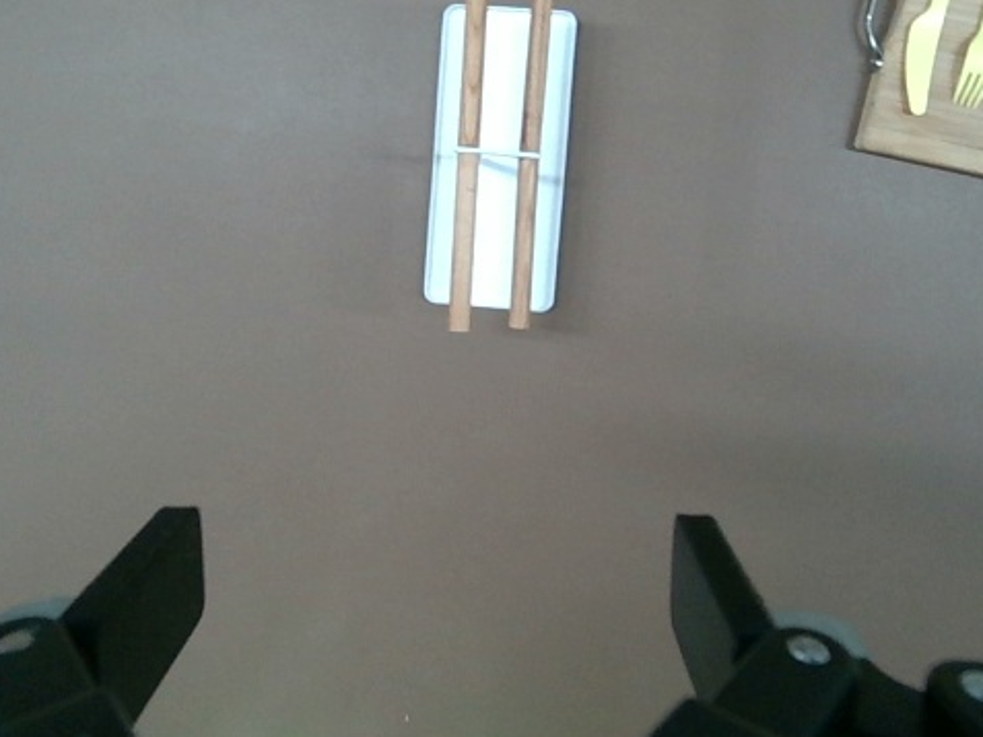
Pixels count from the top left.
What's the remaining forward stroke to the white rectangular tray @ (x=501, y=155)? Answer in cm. Estimated 40.6 cm.
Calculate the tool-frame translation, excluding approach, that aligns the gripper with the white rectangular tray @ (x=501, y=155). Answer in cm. It's 1.9 cm right and 9.9 cm up.
